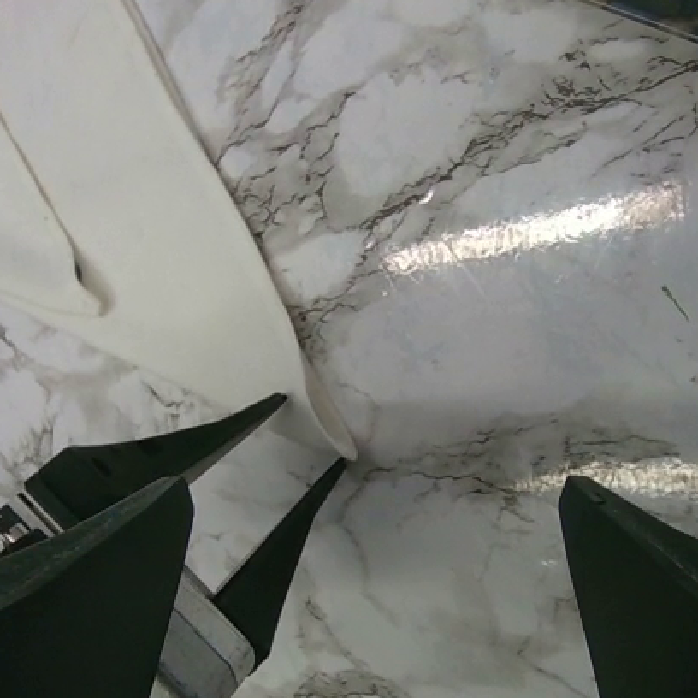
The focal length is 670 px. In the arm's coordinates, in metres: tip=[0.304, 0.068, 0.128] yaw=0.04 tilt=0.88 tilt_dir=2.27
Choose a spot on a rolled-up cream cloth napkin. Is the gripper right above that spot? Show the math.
Rolled-up cream cloth napkin: at (59, 187)
Going straight down, the gripper lands at: (572, 402)
Offset right in the picture ≈ -0.317 m
Offset up in the picture ≈ 0.093 m
Picture right, in the arm's axes = (cos(yaw), sin(yaw)) = (cos(0.04), sin(0.04)) = (0.999, 0.040)
Picture up, in the arm's axes = (-sin(yaw), cos(yaw)) = (-0.040, 0.999)
Move = offset right × picture right + offset up × picture up = -0.317 × (0.999, 0.040) + 0.093 × (-0.040, 0.999) = (-0.320, 0.080) m
New position = tip + move = (0.304, 0.068) + (-0.320, 0.080) = (-0.016, 0.148) m
Distance to move = √((-0.320)² + 0.080²) = 0.330 m
Lined up (within 0.02 m)? 0.330 ≥ 0.02, so no
